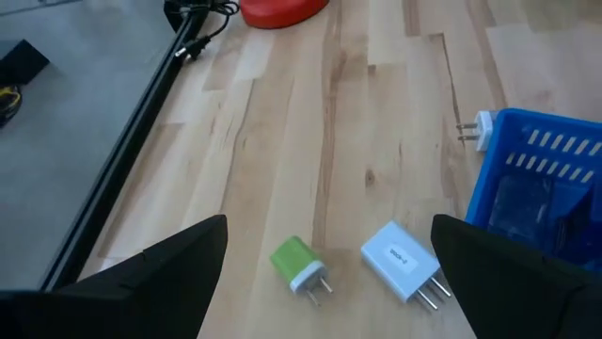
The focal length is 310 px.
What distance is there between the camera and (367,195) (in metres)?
0.270

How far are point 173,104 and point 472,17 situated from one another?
392mm

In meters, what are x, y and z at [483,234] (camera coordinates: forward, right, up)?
(0.086, 0.052, -0.018)

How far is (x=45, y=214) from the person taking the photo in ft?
5.380

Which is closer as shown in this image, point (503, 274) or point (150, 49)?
point (503, 274)

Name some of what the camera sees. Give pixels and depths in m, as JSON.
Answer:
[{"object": "green plug", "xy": [296, 264], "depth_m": 0.224}]

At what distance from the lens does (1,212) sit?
5.672 ft

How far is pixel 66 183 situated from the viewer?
172.0 centimetres

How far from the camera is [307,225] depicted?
26.9 centimetres

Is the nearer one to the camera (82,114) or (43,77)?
(82,114)

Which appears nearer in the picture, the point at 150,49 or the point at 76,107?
the point at 76,107

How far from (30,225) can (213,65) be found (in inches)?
72.54

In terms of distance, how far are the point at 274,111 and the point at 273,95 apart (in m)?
0.027

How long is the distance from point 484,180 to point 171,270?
19.3 centimetres

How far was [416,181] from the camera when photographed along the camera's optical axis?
0.874ft

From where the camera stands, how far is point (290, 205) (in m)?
0.283

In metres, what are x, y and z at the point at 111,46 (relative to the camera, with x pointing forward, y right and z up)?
(2.437, -1.556, 1.016)

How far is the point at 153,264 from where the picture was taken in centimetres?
6.8
